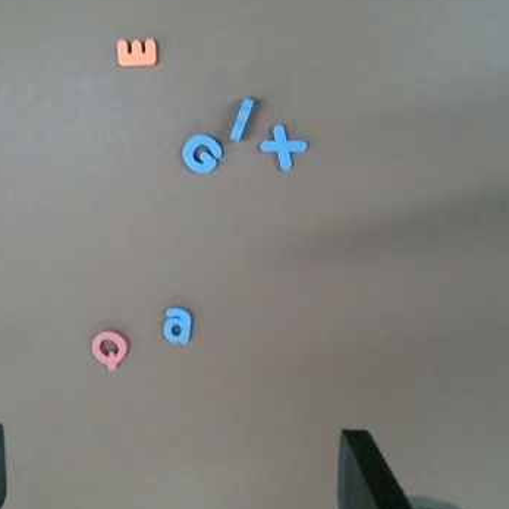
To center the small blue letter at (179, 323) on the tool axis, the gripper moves 0.7 in to the left and 1.7 in down.
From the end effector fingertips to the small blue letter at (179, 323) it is 14.1 in.
